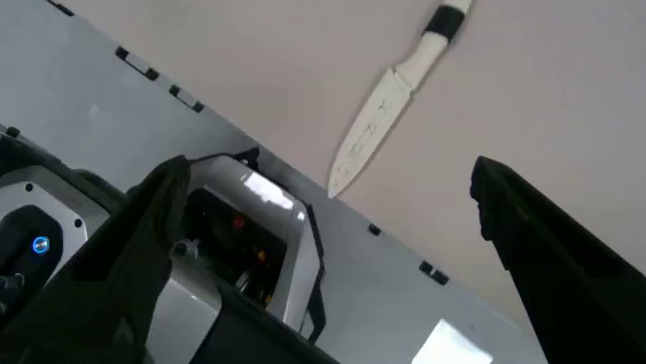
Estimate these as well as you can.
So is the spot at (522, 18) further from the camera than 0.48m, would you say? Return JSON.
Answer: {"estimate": false}
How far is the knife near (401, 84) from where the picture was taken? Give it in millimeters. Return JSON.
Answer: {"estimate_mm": 281}
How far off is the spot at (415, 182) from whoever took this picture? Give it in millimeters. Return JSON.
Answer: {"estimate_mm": 282}
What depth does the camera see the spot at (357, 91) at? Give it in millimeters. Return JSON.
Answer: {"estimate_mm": 288}
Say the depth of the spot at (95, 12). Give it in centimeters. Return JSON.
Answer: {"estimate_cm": 31.2}
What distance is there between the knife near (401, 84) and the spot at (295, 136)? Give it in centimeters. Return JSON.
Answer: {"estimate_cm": 8.8}
